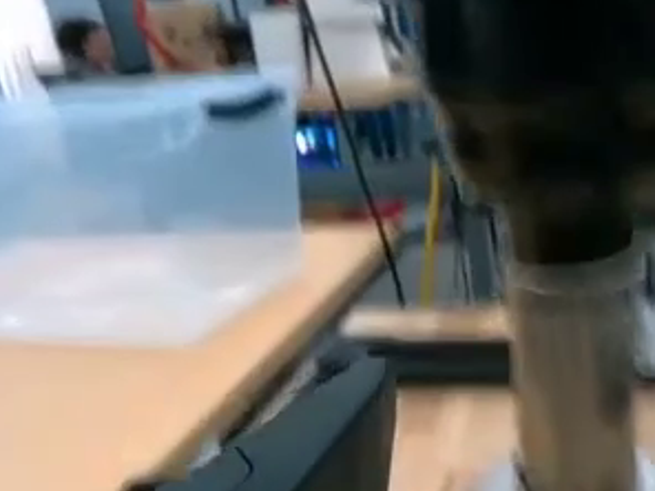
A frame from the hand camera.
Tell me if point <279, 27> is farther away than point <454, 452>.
yes
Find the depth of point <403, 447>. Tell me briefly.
Somewhere near 22.5 inches.
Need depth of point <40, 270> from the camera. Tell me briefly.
Depth: 32.9 inches.
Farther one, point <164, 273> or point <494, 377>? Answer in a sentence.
The more distant is point <164, 273>.
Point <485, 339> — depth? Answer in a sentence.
It's roughly 27.9 inches from the lens.
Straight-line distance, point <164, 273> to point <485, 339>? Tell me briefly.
About 13.7 inches.
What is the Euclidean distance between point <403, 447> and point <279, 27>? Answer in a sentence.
It's about 78.2 inches.
